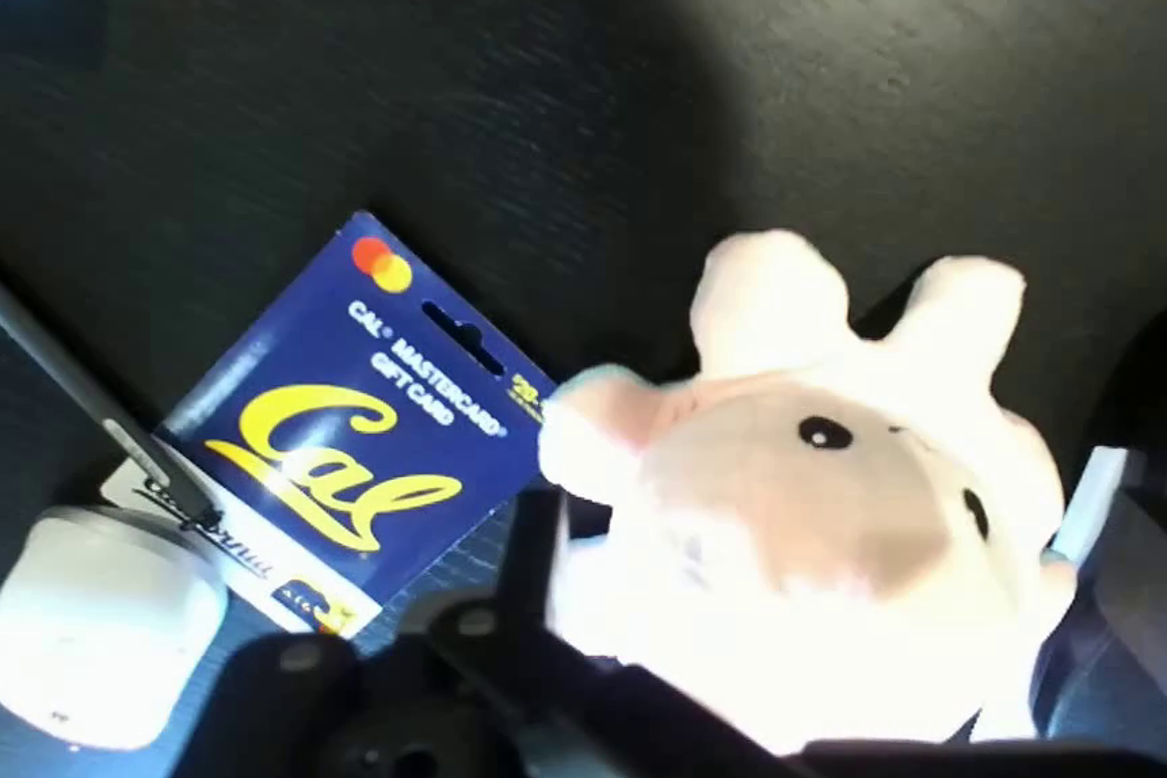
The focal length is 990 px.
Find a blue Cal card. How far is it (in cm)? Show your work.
Pixel: (351, 433)
Edges: (238, 341), (454, 543)
Size in the image = sqrt((454 - 238)^2 + (543 - 341)^2) = 296 px
Physical size: about 9.1 cm
Depth = focal length * physical size / size in the image = 990 * 9.1 / 296 = 30.4 cm
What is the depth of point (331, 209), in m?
0.28
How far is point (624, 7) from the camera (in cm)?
26.5
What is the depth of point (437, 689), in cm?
11.2
